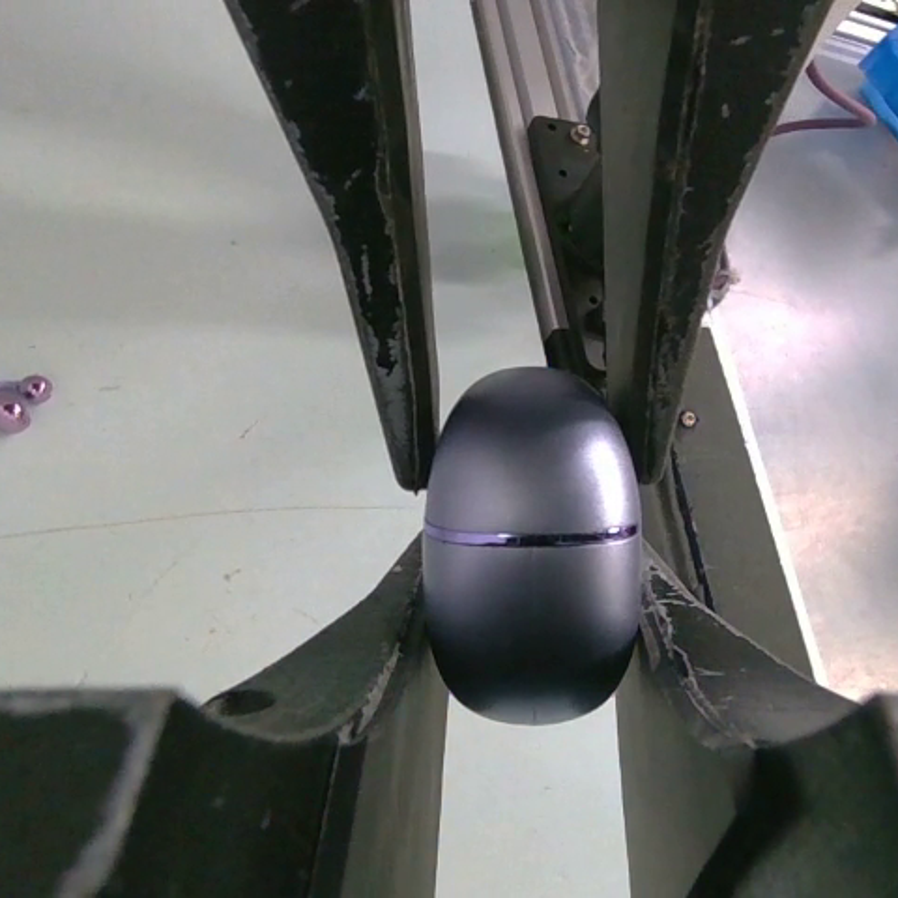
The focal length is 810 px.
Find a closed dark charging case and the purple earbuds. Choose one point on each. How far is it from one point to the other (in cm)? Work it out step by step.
Closed dark charging case: pixel (528, 506), depth ≈ 9.8 cm
Purple earbuds: pixel (10, 403), depth ≈ 34.9 cm
Difference across the image ≈ 23.5 cm
Depth difference = 34.9 - 9.8 = 25.1 cm
Distance = √(difference across the image² + depth difference²) = √(23.5² + 25.1²) = 34.4 cm
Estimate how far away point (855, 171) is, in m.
0.70
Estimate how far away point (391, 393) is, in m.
0.10
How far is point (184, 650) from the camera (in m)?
0.34
